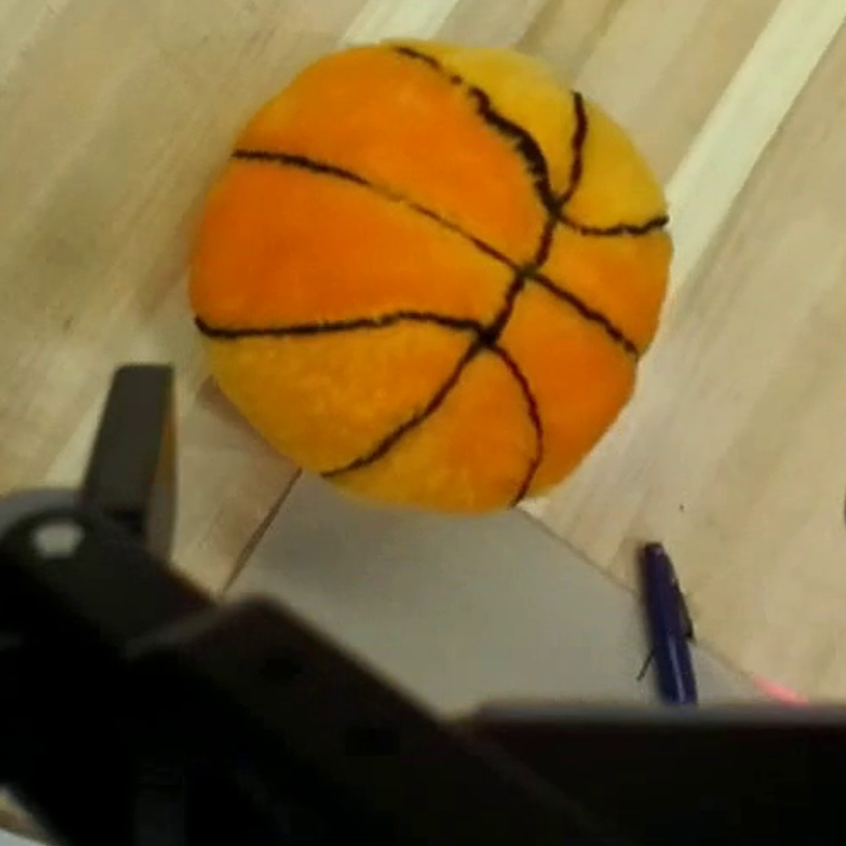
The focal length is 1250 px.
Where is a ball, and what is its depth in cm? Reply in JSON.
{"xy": [431, 281], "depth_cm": 31.5}
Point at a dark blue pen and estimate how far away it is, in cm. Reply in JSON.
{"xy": [668, 630], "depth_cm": 44.1}
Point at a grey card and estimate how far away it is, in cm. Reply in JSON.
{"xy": [411, 596], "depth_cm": 42.1}
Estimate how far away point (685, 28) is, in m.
0.45
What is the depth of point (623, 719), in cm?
9.5
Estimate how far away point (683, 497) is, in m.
0.46
